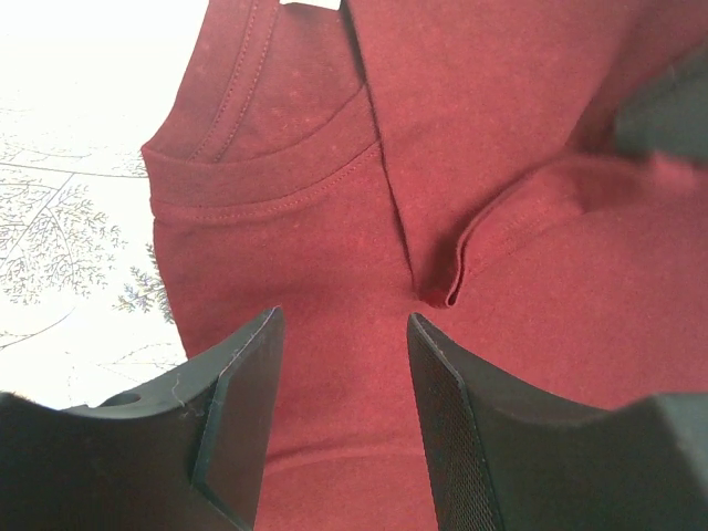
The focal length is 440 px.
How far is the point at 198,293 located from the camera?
0.619ft

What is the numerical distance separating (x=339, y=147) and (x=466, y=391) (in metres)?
0.130

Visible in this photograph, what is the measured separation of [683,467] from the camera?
3.2cm

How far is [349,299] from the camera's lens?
0.203m

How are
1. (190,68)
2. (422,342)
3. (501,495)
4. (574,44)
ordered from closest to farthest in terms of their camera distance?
(501,495)
(422,342)
(190,68)
(574,44)

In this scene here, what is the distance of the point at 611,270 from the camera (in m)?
0.228

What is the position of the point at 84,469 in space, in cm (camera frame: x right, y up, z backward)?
(-2.7, -2.1, -4.4)

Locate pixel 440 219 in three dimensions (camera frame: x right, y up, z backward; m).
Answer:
(0.044, 0.023, -0.200)

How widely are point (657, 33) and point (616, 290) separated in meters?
0.123

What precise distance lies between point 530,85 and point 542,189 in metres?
0.047

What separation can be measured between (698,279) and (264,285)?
23.9cm

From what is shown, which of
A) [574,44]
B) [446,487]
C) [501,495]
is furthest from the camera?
[574,44]

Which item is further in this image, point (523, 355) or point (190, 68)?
point (523, 355)

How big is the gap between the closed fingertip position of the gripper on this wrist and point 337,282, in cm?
5.2

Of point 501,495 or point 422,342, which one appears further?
point 422,342

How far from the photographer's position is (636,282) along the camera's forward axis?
9.17 inches

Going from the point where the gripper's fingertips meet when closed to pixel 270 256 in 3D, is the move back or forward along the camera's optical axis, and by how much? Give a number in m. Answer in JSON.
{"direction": "forward", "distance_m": 0.041}

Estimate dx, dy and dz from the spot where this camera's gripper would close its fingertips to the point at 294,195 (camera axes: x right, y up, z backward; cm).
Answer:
(-2.0, 5.0, -3.6)

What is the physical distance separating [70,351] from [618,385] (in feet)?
0.942

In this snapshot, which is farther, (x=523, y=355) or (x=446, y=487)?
(x=523, y=355)

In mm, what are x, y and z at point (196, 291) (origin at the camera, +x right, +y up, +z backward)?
(-65, -10, -188)

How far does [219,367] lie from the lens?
0.092 m

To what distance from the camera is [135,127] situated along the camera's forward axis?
168 mm

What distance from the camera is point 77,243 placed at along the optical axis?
175 mm

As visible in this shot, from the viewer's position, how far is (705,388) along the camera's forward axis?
0.864 feet

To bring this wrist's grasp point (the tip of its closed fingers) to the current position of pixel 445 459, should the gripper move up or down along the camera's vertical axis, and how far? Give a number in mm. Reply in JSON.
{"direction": "down", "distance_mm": 22}
